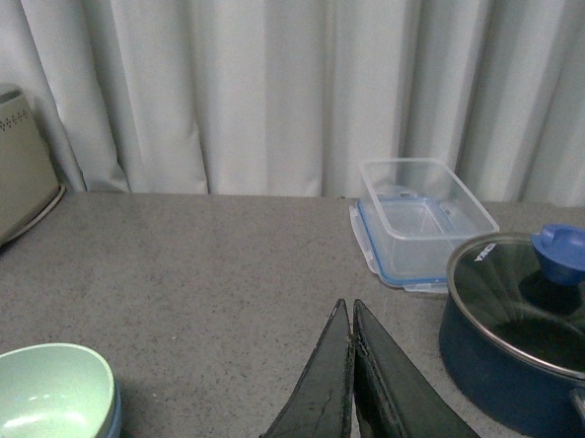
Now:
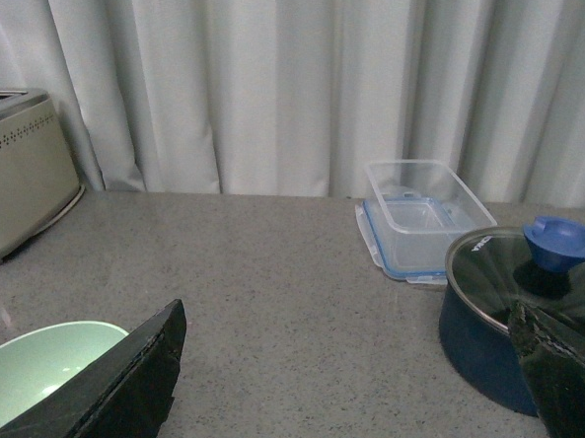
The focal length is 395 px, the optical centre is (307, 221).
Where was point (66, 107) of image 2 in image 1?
[41, 103]
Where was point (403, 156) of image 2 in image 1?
[399, 154]
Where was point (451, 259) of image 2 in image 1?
[452, 270]
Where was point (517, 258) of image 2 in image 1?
[523, 268]
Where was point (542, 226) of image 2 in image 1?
[550, 235]
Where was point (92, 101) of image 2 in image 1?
[69, 97]
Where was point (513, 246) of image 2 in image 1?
[518, 254]
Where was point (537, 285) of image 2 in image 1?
[545, 298]
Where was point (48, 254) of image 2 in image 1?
[24, 261]
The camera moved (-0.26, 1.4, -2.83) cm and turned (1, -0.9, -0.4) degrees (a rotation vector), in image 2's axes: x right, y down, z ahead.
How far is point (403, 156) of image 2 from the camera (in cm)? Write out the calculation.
Same point in image 1: (399, 154)
Lens distortion: small
With the camera's turn undone = (399, 154) rotated by (-1, 0.9, 0.4) degrees = (406, 161)
Disparity in y = 161 - 156 = 5 px, too small to triangulate
Depth ≈ 66.8 cm
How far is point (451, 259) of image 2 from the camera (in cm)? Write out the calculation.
Same point in image 1: (452, 270)
Lens distortion: small
With the camera's turn undone = (452, 270) rotated by (-1, 0.9, 0.4) degrees = (459, 278)
Disparity in y = 278 - 259 = 19 px
Pixels from centre = 278 - 221 = 57 px
Depth = (focal length * move down - pixels from centre * move ahead) / disparity = (395 * 1.4 - 57 * (-2.83)) / 19 = (553 - (-161.31)) / 19 = 714.31 / 19 = 37.6 cm
